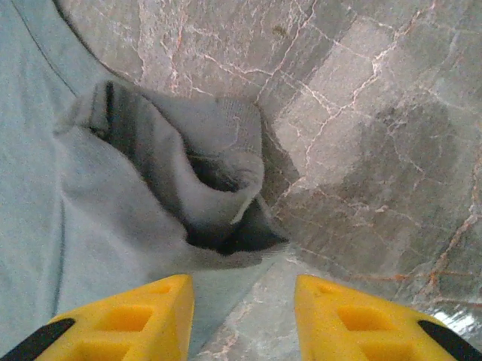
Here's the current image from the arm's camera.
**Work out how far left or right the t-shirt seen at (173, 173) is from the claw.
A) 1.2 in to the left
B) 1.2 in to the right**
A

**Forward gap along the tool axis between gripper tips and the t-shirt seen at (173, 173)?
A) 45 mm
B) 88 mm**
A

